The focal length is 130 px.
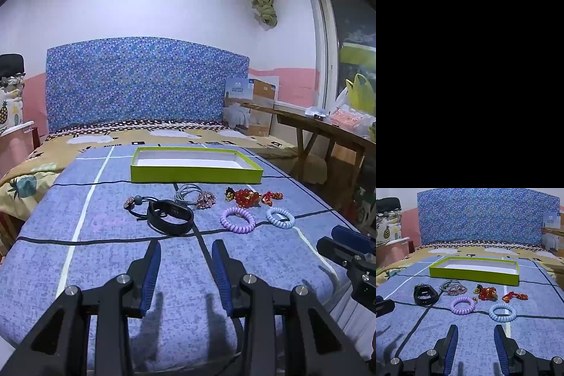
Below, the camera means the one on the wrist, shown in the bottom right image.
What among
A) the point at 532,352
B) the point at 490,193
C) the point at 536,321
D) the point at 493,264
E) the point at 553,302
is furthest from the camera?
the point at 490,193

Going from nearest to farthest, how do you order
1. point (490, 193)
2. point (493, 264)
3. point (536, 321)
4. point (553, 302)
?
point (536, 321) < point (553, 302) < point (493, 264) < point (490, 193)

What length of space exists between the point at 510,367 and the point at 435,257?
2.172 ft

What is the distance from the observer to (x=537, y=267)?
488mm

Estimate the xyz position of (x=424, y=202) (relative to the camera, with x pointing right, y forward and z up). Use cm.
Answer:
(-62.8, 140.9, 112.2)

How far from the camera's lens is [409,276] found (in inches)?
16.56

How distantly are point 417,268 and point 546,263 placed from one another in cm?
87.7

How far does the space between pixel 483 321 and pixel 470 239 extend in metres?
1.523

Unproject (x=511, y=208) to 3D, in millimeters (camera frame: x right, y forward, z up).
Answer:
(516, 1342, 968)

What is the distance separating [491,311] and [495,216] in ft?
5.007

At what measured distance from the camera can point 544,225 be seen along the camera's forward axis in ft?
4.255

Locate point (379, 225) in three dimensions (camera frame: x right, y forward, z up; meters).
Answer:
(-0.862, 0.870, 0.575)

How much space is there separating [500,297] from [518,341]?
0.133 meters

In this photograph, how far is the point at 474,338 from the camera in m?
0.172

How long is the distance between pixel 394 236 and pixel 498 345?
1.350 metres

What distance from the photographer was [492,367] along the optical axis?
0.413 feet

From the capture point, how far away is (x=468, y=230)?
154.3 cm

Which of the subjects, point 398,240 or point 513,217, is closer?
point 398,240

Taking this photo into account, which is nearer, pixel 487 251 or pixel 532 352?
pixel 532 352

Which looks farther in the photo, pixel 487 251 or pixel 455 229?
pixel 455 229

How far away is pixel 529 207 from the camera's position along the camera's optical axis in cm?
129.8

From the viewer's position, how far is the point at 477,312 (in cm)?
22.9

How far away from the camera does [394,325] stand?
0.193m
